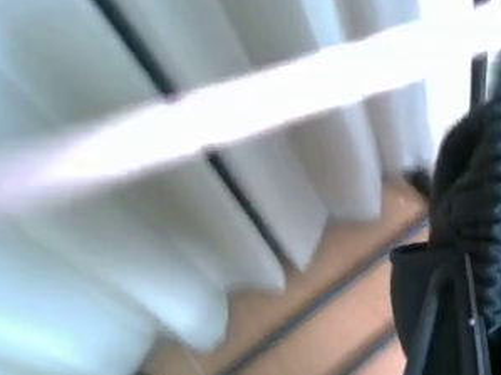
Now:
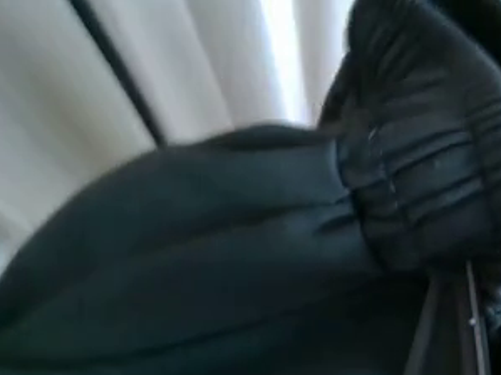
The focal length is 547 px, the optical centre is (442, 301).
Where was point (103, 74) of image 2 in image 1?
[151, 92]
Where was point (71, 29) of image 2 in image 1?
[111, 42]
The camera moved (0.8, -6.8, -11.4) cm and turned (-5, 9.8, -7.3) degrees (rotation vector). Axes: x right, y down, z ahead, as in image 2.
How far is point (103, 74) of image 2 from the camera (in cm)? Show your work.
Match in image 1: (151, 92)
Lens distortion: small
With the camera's turn undone = (151, 92) rotated by (5, -9.8, 7.3) degrees = (39, -41)
Shift in y = -41 - 74 = -115 px
Pixels from centre = -41 - 301 = -342 px
Depth = (focal length × move down - pixels from centre × move ahead) / shift = (547 × (-6.8) - (-342) × (-11.4)) / (-115) = (-3719.6 - 3898.8) / (-115) = -7618.4 / (-115) = 66.2 cm
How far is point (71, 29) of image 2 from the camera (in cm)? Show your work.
Match in image 1: (111, 42)
Lens distortion: small
With the camera's turn undone = (111, 42) rotated by (5, -9.8, 7.3) degrees = (-9, -114)
Shift in y = -114 - 29 = -143 px
Pixels from centre = -114 - 301 = -415 px
Depth = (focal length × move down - pixels from centre × move ahead) / shift = (547 × (-6.8) - (-415) × (-11.4)) / (-143) = (-3719.6 - 4731) / (-143) = -8450.6 / (-143) = 59.1 cm
